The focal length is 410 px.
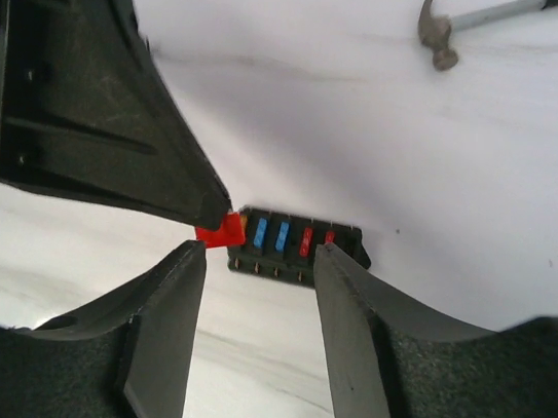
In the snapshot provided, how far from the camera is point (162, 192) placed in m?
0.146

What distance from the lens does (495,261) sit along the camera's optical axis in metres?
0.299

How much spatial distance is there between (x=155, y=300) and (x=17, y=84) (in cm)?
9.2

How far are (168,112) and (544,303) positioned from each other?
0.944 feet

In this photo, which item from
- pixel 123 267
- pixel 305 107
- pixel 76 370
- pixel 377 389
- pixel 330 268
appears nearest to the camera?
pixel 76 370

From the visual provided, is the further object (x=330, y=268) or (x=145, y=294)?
(x=330, y=268)

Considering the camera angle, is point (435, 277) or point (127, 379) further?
point (435, 277)

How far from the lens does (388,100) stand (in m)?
0.346

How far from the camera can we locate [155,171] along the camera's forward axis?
0.143 metres

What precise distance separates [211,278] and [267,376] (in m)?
0.081

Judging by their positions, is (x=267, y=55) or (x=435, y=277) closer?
(x=435, y=277)

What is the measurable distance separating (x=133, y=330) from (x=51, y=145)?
0.324 feet

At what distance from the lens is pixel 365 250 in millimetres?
302

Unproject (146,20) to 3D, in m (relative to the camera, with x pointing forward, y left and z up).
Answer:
(0.396, 0.133, 0.190)

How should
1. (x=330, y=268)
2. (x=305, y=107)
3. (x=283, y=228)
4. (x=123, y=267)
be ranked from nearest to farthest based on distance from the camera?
(x=330, y=268)
(x=283, y=228)
(x=123, y=267)
(x=305, y=107)

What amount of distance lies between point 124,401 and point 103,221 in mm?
291

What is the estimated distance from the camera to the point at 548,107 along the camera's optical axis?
1.098 feet

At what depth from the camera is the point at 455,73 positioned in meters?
0.350

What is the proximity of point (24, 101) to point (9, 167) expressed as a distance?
2.4 cm

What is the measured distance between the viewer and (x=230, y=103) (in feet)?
1.170

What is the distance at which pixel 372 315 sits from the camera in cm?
8.1

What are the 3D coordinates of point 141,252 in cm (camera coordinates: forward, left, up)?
(32.0, 11.0, -3.4)

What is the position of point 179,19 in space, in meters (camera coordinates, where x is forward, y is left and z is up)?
(0.392, 0.099, 0.188)
